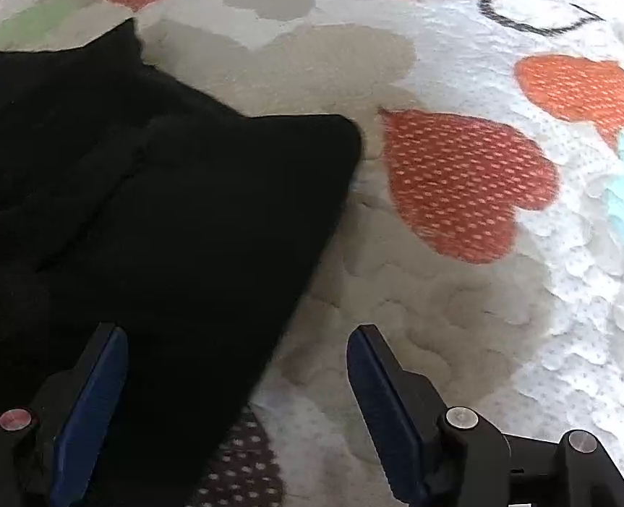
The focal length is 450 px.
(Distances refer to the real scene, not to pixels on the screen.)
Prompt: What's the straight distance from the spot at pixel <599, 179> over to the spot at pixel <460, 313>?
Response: Approx. 0.12m.

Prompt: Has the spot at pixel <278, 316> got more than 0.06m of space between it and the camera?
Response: Yes.

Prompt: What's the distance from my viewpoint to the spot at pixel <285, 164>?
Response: Approx. 0.17m.

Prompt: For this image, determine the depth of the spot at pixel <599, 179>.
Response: Approx. 0.20m.

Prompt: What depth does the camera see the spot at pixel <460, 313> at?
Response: Approx. 0.17m.

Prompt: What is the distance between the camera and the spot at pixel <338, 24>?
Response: Approx. 0.26m.

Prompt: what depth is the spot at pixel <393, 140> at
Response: Approx. 0.21m.

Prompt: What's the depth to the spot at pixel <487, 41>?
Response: Approx. 0.25m.

